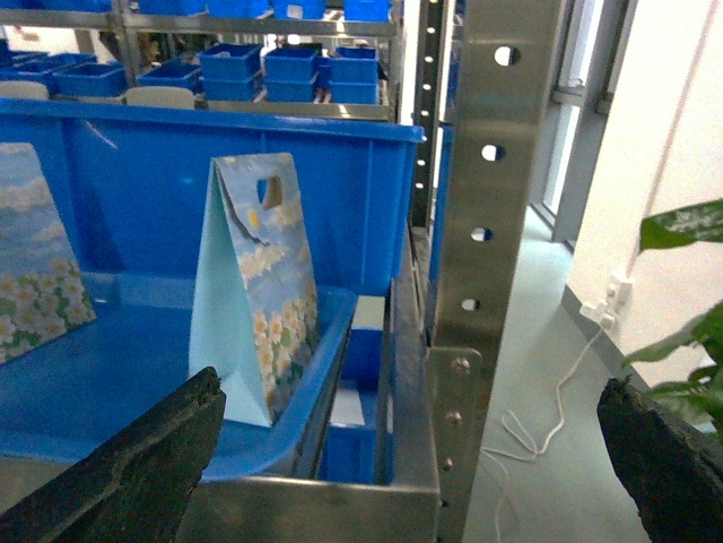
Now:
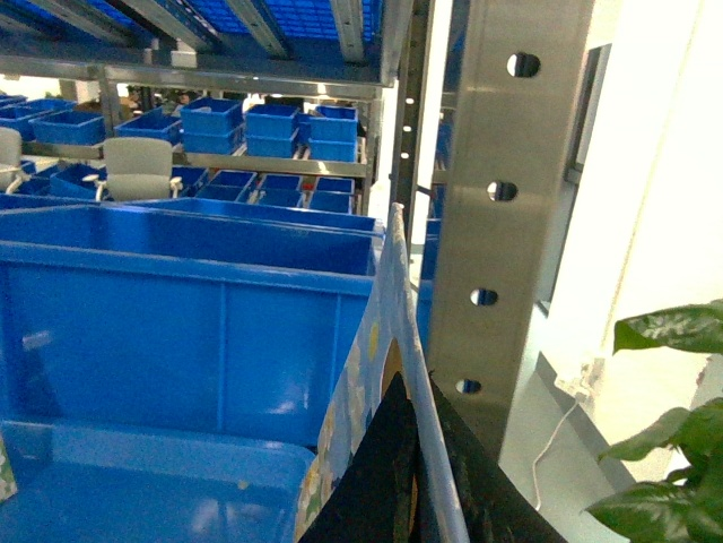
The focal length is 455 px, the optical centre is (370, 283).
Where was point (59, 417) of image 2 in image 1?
[122, 269]
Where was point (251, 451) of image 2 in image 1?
hidden
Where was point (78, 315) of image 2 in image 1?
[133, 170]
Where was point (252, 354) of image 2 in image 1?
hidden
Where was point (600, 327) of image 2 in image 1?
[627, 253]
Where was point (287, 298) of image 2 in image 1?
[322, 145]
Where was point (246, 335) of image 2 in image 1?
hidden
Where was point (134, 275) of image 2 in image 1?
[182, 128]
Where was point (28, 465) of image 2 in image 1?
[101, 306]
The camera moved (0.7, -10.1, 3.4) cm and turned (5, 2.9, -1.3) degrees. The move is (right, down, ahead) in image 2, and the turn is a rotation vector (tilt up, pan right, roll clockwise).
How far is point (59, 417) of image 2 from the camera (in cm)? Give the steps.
In image 1: (122, 269)
Lens distortion: small
With the camera's turn undone = (122, 269) rotated by (-5, -2.9, 1.3) degrees = (91, 303)
Shift in y = 303 - 417 = -114 px
Pixels from centre = 303 - 283 = 20 px
Depth = (focal length × move down - pixels from centre × move ahead) / shift = (455 × (-10.1) - 20 × 3.4) / (-114) = (-4595.5 - 68) / (-114) = -4663.5 / (-114) = 40.9 cm
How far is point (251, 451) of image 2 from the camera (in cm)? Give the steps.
In image 1: hidden, so can't triangulate
Depth ≈ 38.9 cm
